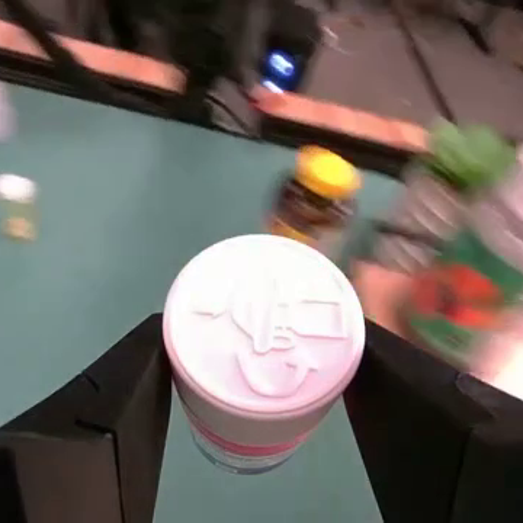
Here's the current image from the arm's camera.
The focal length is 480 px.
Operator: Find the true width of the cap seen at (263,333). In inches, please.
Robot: approx. 1.5 in
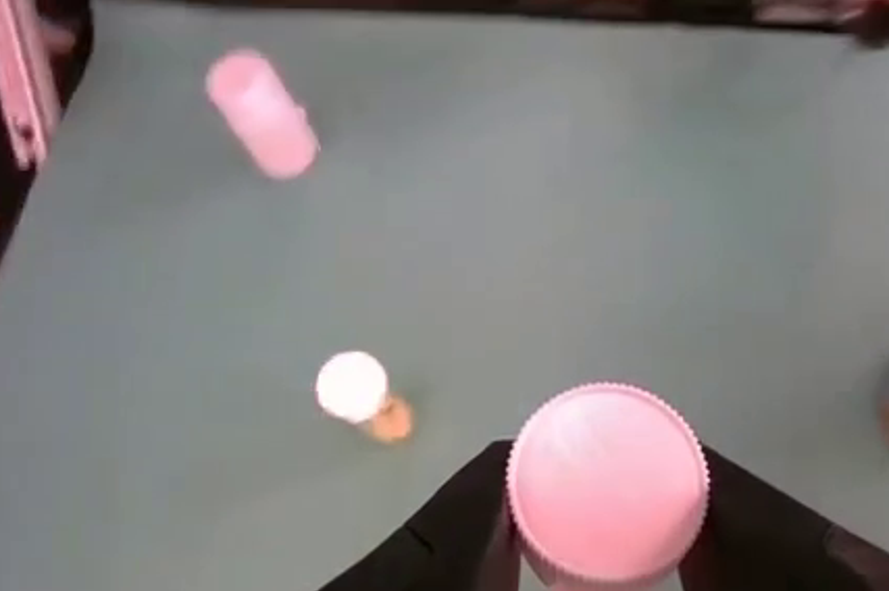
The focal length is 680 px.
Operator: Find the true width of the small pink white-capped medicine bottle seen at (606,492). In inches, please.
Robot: approx. 1.1 in
